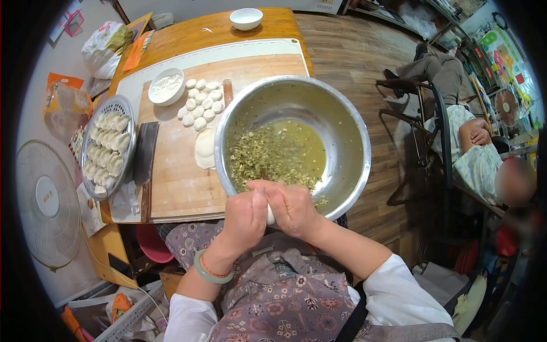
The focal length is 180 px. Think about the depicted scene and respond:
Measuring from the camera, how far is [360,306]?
0.631 feet

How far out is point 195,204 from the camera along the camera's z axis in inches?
16.81

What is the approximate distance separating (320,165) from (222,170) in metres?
0.264

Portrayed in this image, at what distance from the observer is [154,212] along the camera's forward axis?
0.409 m

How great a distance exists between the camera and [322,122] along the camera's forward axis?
469mm

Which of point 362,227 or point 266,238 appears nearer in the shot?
point 266,238

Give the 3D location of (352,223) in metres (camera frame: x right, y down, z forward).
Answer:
(0.431, 0.351, 1.015)

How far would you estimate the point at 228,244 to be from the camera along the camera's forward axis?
0.224 m

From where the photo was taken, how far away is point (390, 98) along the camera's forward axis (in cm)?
125.5

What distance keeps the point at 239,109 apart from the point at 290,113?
161mm

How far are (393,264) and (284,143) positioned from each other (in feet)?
1.274

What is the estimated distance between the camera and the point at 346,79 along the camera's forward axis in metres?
1.299

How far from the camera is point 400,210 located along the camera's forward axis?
1097 mm

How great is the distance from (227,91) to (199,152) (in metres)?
0.187

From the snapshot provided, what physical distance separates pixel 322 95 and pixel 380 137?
0.978 metres

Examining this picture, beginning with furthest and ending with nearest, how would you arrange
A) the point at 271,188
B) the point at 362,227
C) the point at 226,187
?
the point at 362,227
the point at 226,187
the point at 271,188

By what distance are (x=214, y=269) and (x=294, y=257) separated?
136mm

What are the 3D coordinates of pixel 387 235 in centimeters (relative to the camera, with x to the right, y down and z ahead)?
(75.9, 50.1, 106.5)

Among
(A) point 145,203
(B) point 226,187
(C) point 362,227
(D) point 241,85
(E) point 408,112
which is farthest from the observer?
(E) point 408,112

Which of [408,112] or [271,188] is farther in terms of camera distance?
[408,112]

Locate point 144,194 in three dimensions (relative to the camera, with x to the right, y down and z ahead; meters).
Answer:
(-0.406, 0.077, 0.386)

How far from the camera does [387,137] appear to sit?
3.856ft

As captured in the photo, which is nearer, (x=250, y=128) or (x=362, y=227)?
(x=250, y=128)
